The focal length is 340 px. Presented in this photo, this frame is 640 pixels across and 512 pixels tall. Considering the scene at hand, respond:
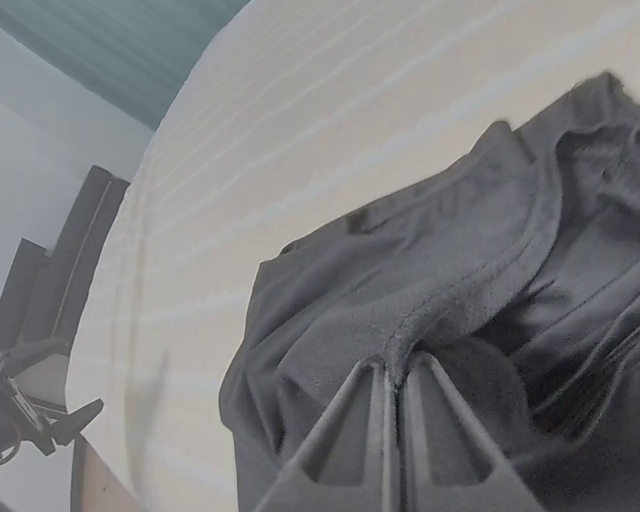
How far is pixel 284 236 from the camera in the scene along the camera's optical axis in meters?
0.291

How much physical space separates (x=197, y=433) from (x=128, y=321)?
0.309 meters

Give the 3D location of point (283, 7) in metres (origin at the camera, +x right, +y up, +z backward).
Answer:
(-0.109, 0.561, -0.649)

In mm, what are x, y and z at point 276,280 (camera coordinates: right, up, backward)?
(-28, -16, -226)

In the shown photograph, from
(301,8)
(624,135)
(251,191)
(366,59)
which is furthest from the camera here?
(301,8)

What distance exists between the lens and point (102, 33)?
5.269 ft

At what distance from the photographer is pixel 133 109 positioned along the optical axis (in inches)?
87.50

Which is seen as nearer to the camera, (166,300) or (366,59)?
(366,59)

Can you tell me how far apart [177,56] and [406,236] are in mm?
2163

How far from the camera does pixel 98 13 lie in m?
1.481

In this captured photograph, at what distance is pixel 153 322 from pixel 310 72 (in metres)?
0.386

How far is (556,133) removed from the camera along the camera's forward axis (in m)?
0.118

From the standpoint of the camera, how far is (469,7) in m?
0.215

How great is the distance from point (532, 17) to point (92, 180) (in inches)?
103.16

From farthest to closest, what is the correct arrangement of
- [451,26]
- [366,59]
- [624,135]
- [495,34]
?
1. [366,59]
2. [451,26]
3. [495,34]
4. [624,135]

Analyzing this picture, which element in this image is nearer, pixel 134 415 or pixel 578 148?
pixel 578 148

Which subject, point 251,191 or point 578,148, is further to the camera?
point 251,191

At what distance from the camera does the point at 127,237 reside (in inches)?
28.62

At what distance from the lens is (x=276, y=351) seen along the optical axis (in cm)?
19.1

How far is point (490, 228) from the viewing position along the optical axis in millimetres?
128

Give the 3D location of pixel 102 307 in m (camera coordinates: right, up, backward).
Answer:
(-0.473, -0.126, -0.696)

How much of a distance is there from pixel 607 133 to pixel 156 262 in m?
0.567

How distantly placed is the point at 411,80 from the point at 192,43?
1.943m
